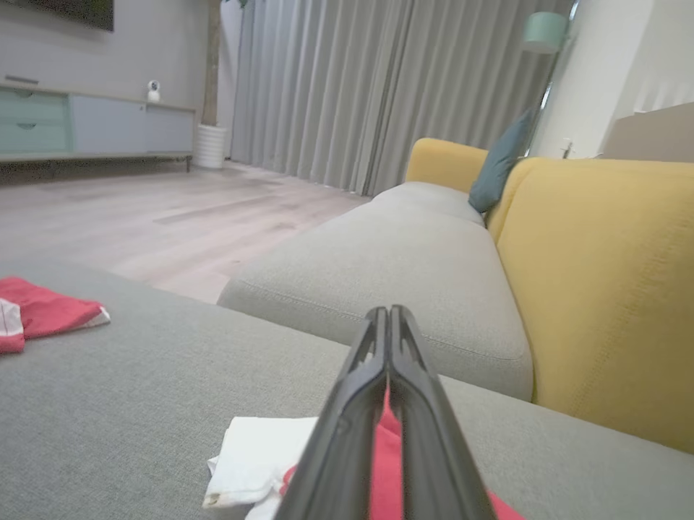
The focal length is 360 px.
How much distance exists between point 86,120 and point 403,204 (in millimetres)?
1939

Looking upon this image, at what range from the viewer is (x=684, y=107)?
926 mm

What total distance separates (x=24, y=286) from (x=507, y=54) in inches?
147.56

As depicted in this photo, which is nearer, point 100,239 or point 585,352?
point 585,352

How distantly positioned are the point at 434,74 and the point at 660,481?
3.680m

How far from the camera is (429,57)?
3345 millimetres

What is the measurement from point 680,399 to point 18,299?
0.761 meters

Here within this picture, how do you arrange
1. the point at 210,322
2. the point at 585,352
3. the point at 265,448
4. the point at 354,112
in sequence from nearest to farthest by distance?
1. the point at 265,448
2. the point at 210,322
3. the point at 585,352
4. the point at 354,112

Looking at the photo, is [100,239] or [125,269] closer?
[125,269]

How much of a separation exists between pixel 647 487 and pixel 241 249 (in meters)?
1.626

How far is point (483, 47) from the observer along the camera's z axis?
3186 mm

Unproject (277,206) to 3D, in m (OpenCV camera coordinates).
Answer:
(-0.482, -0.372, 2.597)

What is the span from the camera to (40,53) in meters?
2.214

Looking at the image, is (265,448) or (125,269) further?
(125,269)

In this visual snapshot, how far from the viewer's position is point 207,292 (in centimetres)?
124.5

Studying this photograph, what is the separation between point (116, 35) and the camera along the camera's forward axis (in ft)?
8.592

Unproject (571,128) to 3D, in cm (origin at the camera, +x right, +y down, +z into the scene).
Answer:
(131.1, -77.3, 200.8)

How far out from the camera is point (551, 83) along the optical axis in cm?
306.2

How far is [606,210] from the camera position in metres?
0.524

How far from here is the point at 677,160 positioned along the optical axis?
892 mm

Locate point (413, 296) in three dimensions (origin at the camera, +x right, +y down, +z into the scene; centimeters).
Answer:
(11.8, 6.5, 61.9)

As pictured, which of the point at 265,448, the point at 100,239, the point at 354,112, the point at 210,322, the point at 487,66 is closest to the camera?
the point at 265,448

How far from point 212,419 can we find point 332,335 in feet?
1.013
